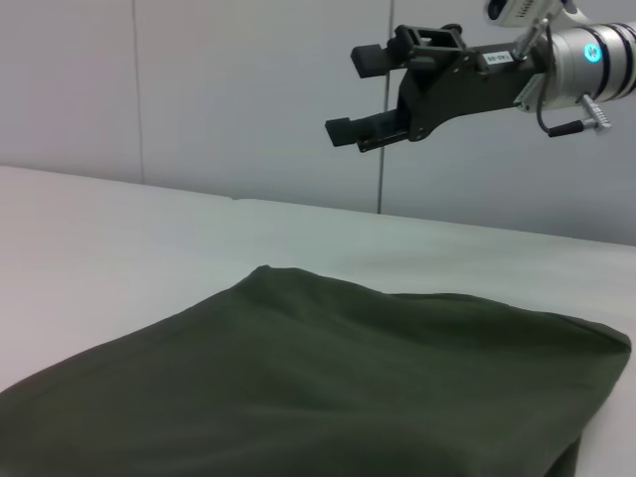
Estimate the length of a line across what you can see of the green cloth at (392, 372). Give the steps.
Physical size ≈ 35.8 cm
Endpoints: (41, 372), (621, 372)
Size in the image = 621 - 41 = 580 px
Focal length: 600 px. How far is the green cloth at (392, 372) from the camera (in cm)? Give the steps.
Distance from the camera = focal length × physical size / size in the image = 600 × 35.8 / 580 = 37.0 cm
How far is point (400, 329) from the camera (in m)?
0.418
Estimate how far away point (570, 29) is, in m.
0.429
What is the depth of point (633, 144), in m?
0.721
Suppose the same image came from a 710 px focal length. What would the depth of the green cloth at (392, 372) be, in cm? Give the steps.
Distance from the camera = focal length × physical size / size in the image = 710 × 35.8 / 580 = 43.8 cm
